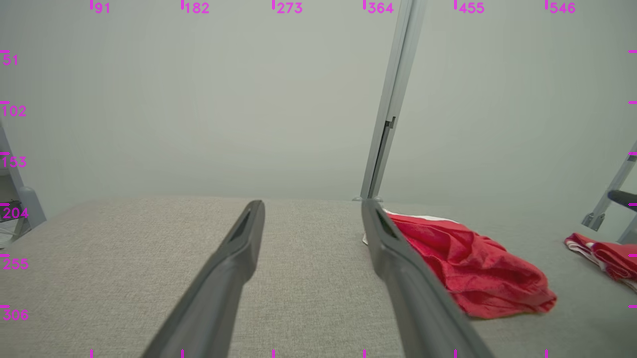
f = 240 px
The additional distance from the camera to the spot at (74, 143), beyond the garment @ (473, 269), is 365 millimeters.
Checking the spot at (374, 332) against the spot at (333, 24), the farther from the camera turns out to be the spot at (333, 24).
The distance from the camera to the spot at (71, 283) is 239 millimeters.
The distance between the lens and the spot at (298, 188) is 756 millimeters.
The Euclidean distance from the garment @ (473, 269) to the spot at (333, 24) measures 607 millimeters.
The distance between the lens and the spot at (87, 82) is 541 millimeters.
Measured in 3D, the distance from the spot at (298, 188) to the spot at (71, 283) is 561 millimeters.
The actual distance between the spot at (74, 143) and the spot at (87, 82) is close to 167 millimeters.
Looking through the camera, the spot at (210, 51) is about 567 millimeters away.
